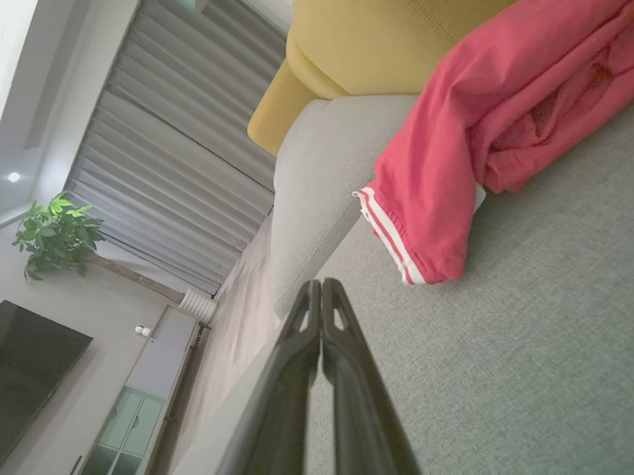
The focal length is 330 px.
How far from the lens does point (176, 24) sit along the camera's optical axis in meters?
3.316

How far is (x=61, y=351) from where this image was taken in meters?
2.437

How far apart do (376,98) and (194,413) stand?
7.381 feet

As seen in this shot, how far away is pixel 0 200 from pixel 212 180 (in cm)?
208.0

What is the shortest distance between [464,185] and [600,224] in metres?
0.070

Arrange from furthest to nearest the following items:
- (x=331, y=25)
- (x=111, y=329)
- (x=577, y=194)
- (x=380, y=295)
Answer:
1. (x=111, y=329)
2. (x=331, y=25)
3. (x=380, y=295)
4. (x=577, y=194)

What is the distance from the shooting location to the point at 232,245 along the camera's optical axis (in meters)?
4.221

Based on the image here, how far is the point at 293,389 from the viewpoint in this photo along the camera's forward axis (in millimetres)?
65

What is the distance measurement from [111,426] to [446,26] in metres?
2.608

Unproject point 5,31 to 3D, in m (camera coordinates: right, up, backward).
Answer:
(-2.295, 1.522, -2.371)

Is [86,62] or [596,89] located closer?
[596,89]

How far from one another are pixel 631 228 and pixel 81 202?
15.341 ft

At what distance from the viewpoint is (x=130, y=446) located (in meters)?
1.931

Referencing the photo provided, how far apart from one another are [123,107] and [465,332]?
4.211 meters

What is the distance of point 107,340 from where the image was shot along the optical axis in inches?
112.61

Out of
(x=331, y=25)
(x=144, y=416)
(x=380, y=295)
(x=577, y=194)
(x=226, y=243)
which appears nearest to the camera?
(x=577, y=194)

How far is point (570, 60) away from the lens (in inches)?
6.90

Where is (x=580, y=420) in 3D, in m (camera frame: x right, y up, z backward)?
(0.108, -0.075, -0.123)

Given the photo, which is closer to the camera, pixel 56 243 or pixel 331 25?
pixel 331 25

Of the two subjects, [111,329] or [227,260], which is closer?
[111,329]

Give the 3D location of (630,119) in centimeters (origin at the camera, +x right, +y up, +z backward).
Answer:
(17.2, 6.5, -17.5)

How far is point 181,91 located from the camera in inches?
139.10

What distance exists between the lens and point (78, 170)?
3.674 m
